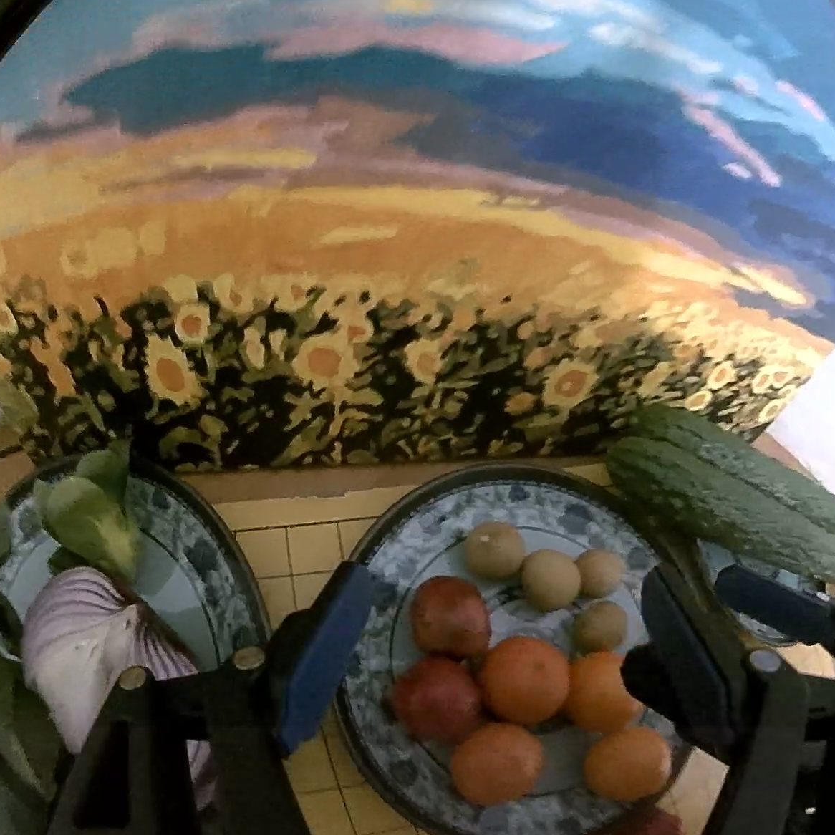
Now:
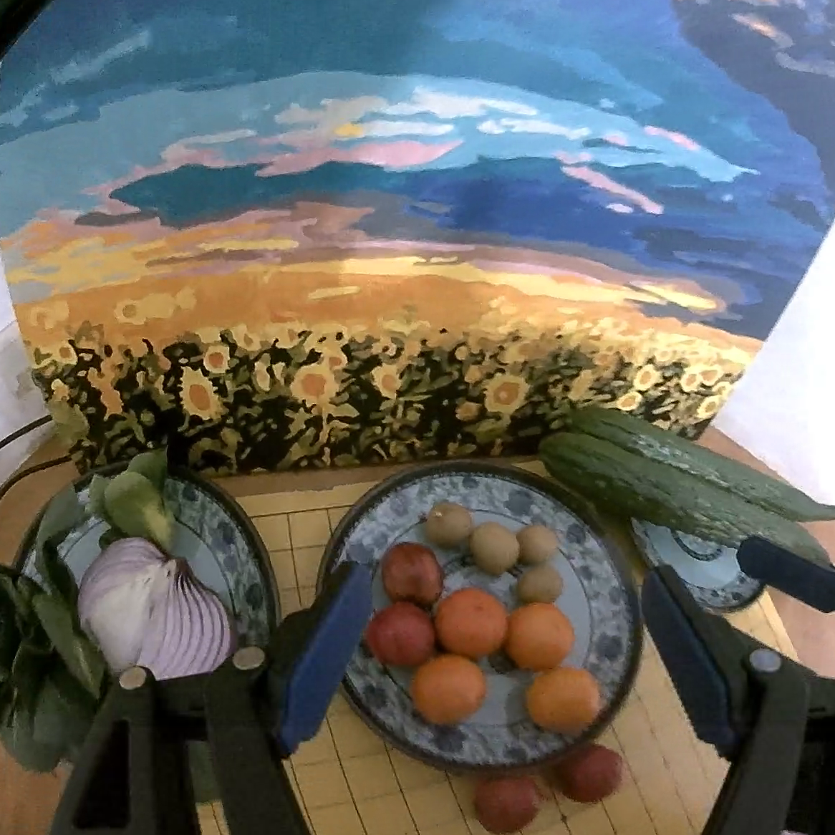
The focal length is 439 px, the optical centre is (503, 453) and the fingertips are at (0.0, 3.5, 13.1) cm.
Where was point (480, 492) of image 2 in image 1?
[530, 505]
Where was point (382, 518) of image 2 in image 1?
[410, 540]
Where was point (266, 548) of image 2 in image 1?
[256, 576]
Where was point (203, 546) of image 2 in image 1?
[178, 569]
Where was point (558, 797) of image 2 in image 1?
out of view
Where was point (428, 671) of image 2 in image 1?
[471, 742]
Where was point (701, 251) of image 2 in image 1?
[804, 238]
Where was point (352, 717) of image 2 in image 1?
[372, 795]
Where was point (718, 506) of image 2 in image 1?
[787, 529]
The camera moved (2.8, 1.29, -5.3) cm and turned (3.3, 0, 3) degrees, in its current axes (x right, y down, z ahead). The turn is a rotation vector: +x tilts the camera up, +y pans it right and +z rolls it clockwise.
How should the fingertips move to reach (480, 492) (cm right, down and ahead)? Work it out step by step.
In image 1: (530, 505)
Lens distortion: small
Corrected for the turn = (530, 505) rotated by (-3.3, 0, -3) degrees = (534, 529)
Shift in x = 534 − 480 = 54 px
Pixels from centre = 534 − 503 = 31 px
Depth = (focal length × move right − pixels from centre × move ahead) / shift = (439 × 2.8 − 31 × (-5.3)) / 54 = (1229.2 − (-164.3)) / 54 = 1393.5 / 54 = 25.8 cm
Right of the camera = (x − centre x) × depth / focal length = (480 − 503) × 25.8 / 439 = -1.4 cm
Down from the camera = (y − centre y) × depth / focal length = (492 − 453) × 25.8 / 439 = 2.3 cm
Offset = (right, down, depth) − fingertips = (-1.4, 2.3, 25.8) − (0.0, 3.5, 13.1) = (-1.4, -1.2, 12.7) cm
Between the fingers? no
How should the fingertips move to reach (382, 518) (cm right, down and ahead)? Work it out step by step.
In image 1: (410, 540)
Lens distortion: small
Corrected for the turn = (410, 540) rotated by (-3.3, 0, -3) degrees = (414, 571)
Shift in y = 571 − 518 = 53 px
Pixels from centre = 571 − 453 = 118 px
Depth = (focal length × move down − pixels from centre × move ahead) / shift = (439 × 1.29 − 118 × (-5.3)) / 53 = (566.31 − (-625.4)) / 53 = 1191.71 / 53 = 22.5 cm
Right of the camera ≈ -6.4 cm
Down from the camera ≈ 3.5 cm
Offset = (right, down, depth) − fingertips = (-6.4, 3.5, 22.5) − (0.0, 3.5, 13.1) = (-6.4, 0.0, 9.4) cm
Between the fingers? no
